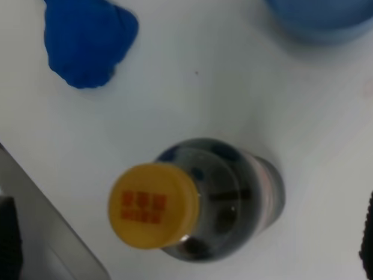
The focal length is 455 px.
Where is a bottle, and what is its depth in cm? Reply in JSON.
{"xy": [198, 209], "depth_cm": 17.4}
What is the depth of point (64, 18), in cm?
42.3
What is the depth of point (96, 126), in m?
0.440
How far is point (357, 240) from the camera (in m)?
0.369
